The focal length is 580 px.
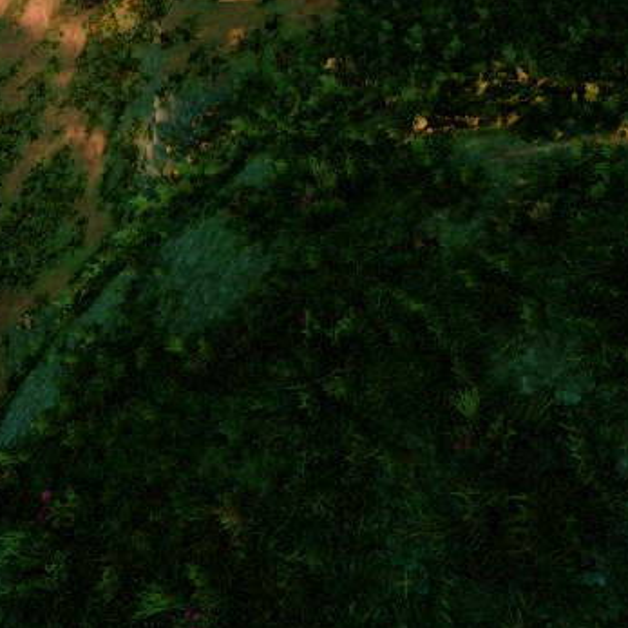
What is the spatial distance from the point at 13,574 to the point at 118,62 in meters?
19.8

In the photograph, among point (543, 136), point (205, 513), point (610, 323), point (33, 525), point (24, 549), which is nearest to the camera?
point (610, 323)

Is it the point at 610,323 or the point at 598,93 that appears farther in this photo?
the point at 598,93

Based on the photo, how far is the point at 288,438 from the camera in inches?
162

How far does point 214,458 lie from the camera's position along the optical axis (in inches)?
176

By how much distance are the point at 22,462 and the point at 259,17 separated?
1264cm

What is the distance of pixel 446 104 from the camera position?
6.68m

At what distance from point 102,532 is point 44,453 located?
3.64 feet

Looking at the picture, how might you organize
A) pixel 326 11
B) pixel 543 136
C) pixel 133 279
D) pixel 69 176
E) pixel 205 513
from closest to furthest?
pixel 205 513 → pixel 543 136 → pixel 133 279 → pixel 326 11 → pixel 69 176

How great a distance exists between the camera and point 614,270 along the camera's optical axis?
12.4ft

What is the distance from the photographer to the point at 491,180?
5109mm

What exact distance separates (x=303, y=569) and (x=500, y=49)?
7813 millimetres

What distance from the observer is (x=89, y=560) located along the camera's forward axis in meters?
4.51

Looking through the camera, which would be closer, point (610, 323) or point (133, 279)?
point (610, 323)

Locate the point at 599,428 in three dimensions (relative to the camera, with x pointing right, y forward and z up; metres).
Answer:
(1.64, 3.33, -0.63)

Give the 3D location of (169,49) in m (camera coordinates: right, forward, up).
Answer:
(-3.98, 15.42, 7.37)

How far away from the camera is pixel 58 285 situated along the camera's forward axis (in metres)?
18.7

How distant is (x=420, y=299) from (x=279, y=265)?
62.8 inches

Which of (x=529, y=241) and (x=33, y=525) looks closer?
(x=529, y=241)

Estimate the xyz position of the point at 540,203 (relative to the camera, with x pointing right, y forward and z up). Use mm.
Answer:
(1797, 4357, 884)

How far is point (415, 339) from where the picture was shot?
4062 millimetres

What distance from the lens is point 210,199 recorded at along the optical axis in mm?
7132

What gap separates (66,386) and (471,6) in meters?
9.22
